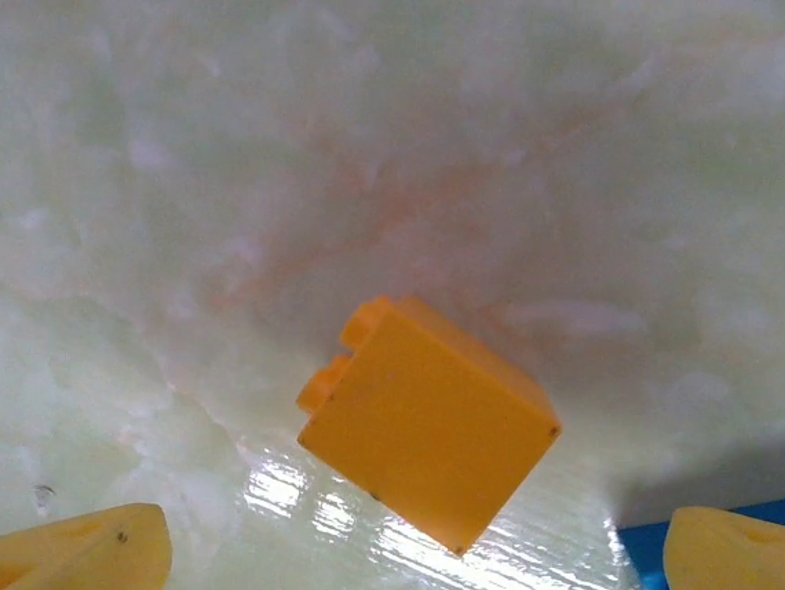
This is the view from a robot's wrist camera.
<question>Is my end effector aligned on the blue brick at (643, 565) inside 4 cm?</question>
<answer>No</answer>
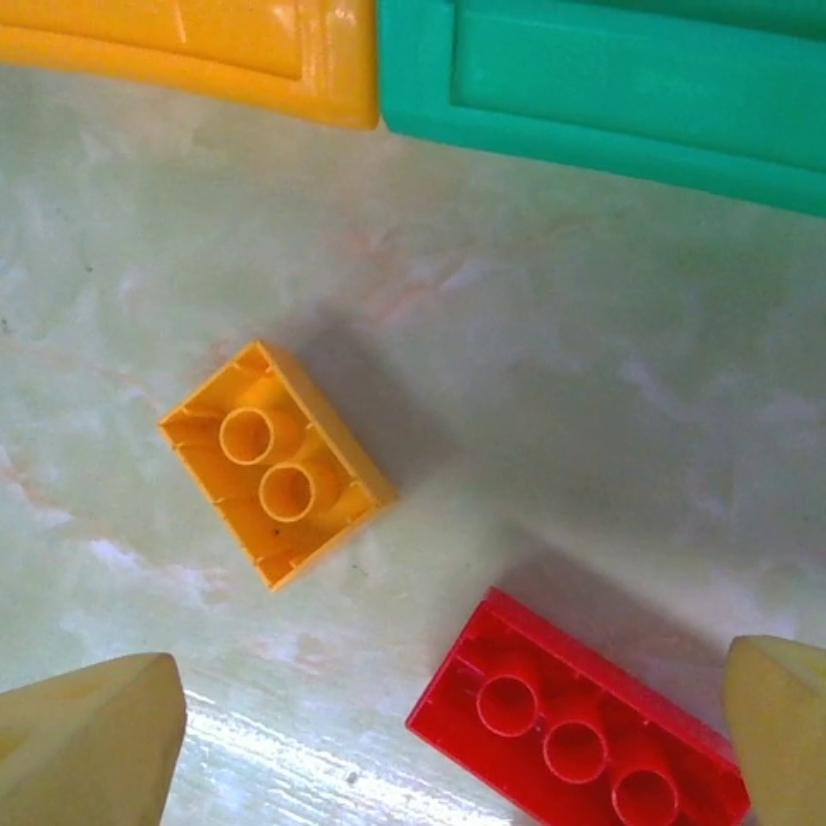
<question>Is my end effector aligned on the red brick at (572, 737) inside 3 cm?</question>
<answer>No</answer>
